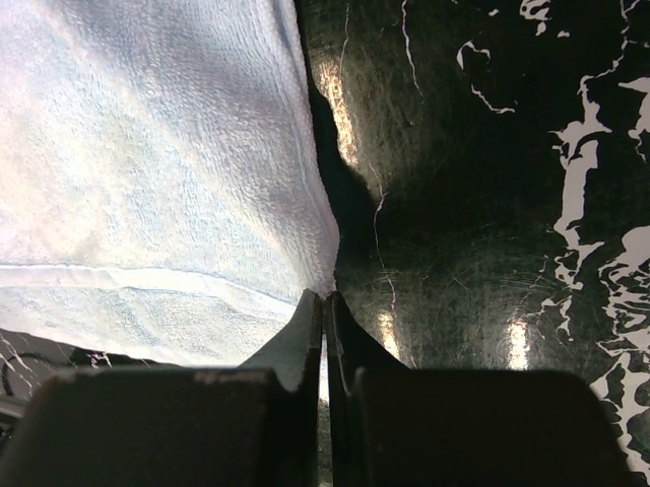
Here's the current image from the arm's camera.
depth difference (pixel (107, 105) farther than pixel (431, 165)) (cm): 2.9
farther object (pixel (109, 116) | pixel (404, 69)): pixel (109, 116)
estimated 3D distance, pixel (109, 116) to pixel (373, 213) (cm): 11.3
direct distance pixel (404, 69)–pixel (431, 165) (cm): 3.0
